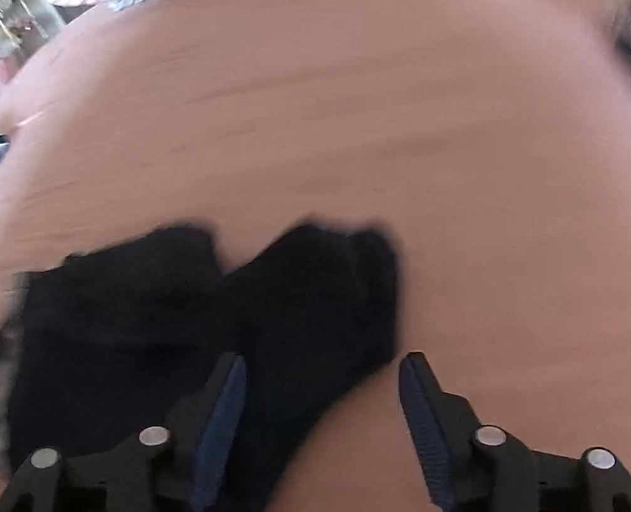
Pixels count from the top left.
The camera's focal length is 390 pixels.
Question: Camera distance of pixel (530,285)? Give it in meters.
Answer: Looks like 0.151 meters.

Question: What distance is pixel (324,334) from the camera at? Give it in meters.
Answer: Roughly 0.162 meters.

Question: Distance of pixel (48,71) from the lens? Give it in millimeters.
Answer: That's 630 millimeters.

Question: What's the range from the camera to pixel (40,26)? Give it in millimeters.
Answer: Roughly 1759 millimeters.

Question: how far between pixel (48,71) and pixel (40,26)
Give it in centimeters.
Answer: roughly 201.1 centimeters

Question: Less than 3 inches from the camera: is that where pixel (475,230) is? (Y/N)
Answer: N

